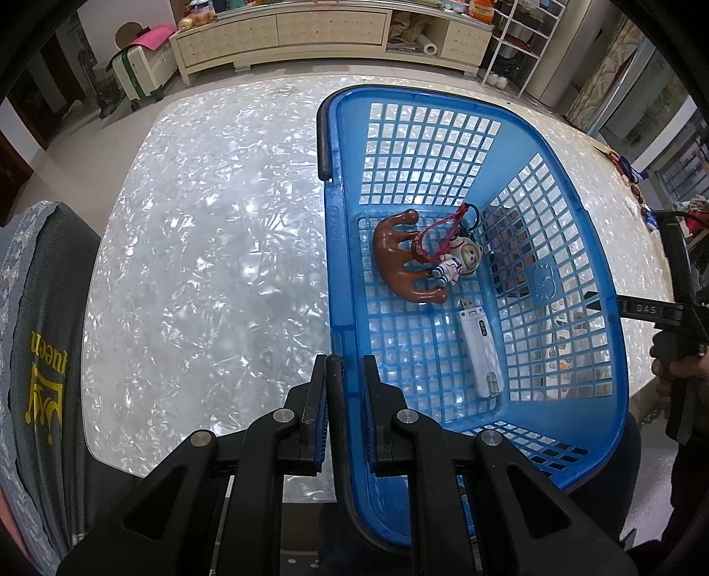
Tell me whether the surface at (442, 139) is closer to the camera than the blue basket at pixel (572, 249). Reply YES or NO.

NO.

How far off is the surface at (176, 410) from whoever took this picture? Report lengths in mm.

206 millimeters.

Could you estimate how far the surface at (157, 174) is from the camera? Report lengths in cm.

28.7 centimeters.

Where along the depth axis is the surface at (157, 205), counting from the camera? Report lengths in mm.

271 millimeters.

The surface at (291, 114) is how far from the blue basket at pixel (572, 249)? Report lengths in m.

0.385 meters.

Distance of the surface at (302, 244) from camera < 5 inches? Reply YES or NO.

NO.

